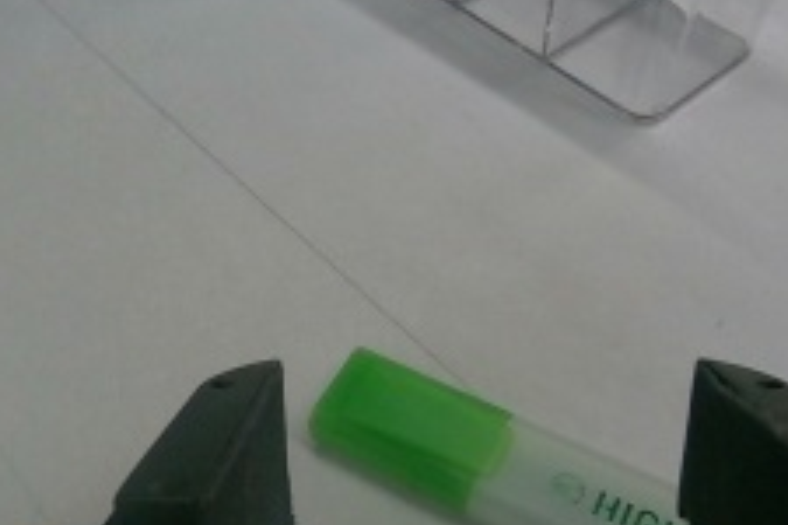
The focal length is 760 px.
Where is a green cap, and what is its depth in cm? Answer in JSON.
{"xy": [408, 425], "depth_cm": 16.3}
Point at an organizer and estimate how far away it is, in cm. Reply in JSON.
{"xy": [639, 19], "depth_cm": 22.7}
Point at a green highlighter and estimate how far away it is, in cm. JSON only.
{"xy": [551, 495], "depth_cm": 15.5}
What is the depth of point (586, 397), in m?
0.182
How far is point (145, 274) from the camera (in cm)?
20.4
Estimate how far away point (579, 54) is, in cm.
24.6
